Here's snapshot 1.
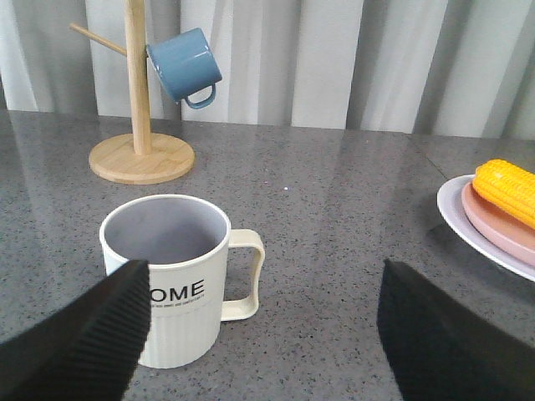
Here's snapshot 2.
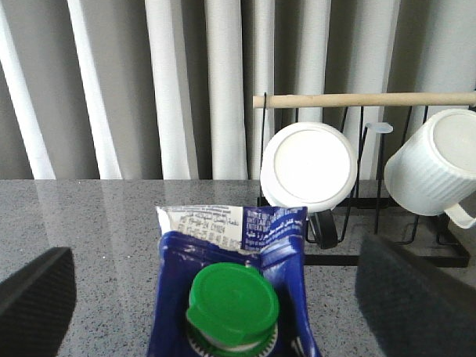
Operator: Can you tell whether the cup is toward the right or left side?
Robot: right
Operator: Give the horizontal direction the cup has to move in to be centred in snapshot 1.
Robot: right
